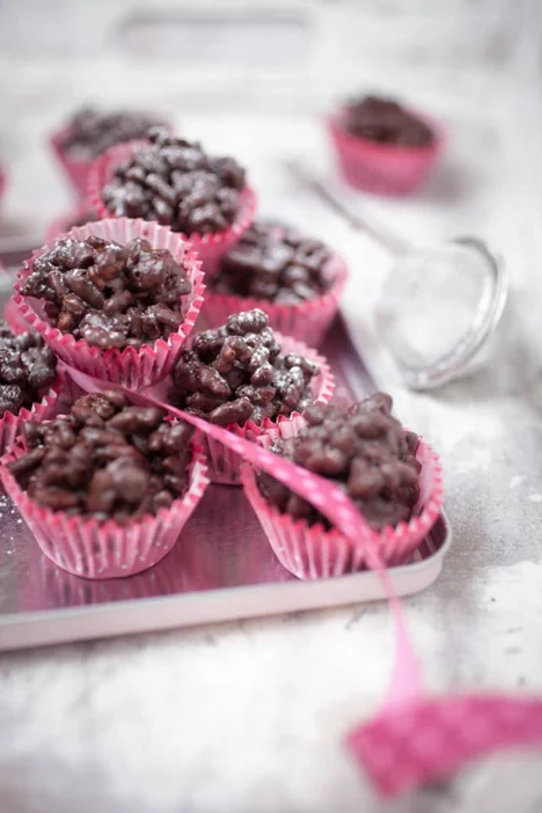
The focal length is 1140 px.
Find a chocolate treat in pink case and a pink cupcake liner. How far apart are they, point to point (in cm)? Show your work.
Chocolate treat in pink case: pixel (362, 478), depth ~ 38.9 cm
Pink cupcake liner: pixel (332, 544), depth ~ 39.4 cm
Gap in the image plane ~ 2.5 cm
Depth gap = 39.4 - 38.9 = 0.5 cm
Straight-line distance = sqrt(gap in the image plane**2 + depth gap**2) = sqrt(2.5**2 + 0.5**2) = 2.5 cm
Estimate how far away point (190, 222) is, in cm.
49.9
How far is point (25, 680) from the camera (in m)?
0.388
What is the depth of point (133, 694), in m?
0.385
